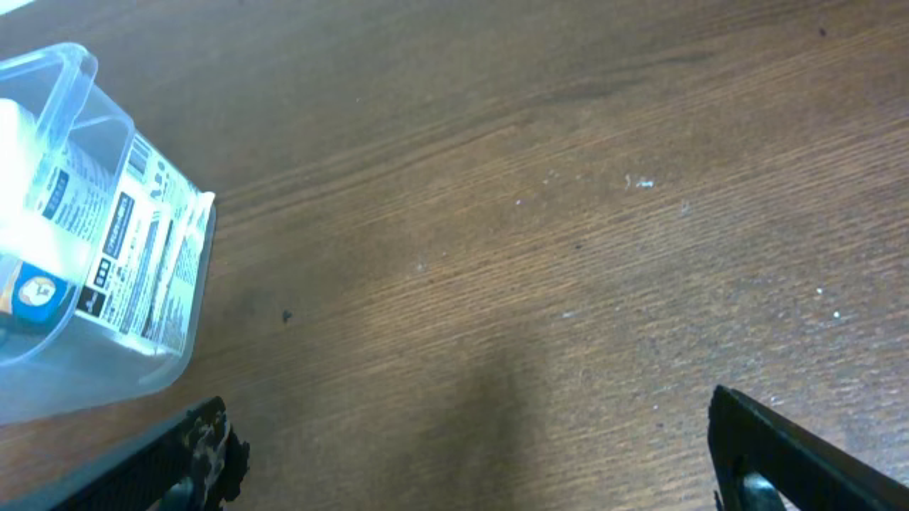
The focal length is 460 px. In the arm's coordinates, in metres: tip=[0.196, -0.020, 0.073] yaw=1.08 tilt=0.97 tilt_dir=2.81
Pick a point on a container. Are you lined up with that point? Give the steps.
Container: pixel (105, 215)
Going straight down, the gripper lands at: (504, 464)
Gap right in the image ~ -0.144 m
Gap up in the image ~ 0.085 m
Image right, in the arm's axes = (cos(yaw), sin(yaw)) = (cos(1.08), sin(1.08)) = (0.471, 0.882)
Image up, in the arm's axes = (-sin(yaw), cos(yaw)) = (-0.882, 0.471)
Move = gap right * image right + gap up * image up = -0.144 * (0.471, 0.882) + 0.085 * (-0.882, 0.471) = (-0.143, -0.087) m
Goal = tip + move = (0.196, -0.020) + (-0.143, -0.087) = (0.053, -0.107) m
Length of the move = sqrt((-0.143)**2 + (-0.087)**2) = 0.167 m
Lined up (within 0.02 m)? 0.167 >= 0.02, so no
